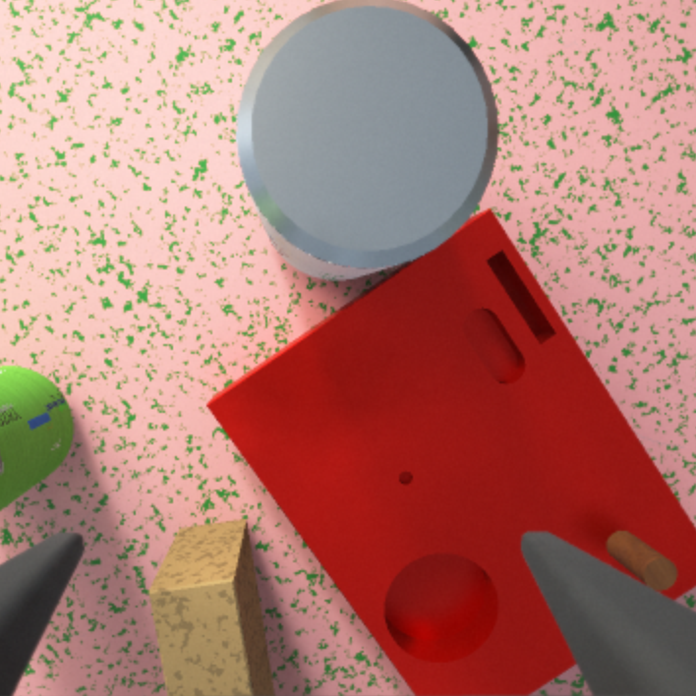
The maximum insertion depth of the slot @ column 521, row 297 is 1.4 cm.
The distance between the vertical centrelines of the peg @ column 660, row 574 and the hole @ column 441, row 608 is 8.1 cm.
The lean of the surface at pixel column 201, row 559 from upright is 0 degrees.
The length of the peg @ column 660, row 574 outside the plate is 2.9 cm.
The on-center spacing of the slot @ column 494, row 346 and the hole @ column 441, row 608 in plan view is 11.3 cm.
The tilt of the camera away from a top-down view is 7 degrees.
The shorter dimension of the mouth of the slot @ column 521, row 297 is 0.8 cm.
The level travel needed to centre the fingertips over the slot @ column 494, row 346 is 8.5 cm.
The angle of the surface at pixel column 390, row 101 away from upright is 90 degrees.
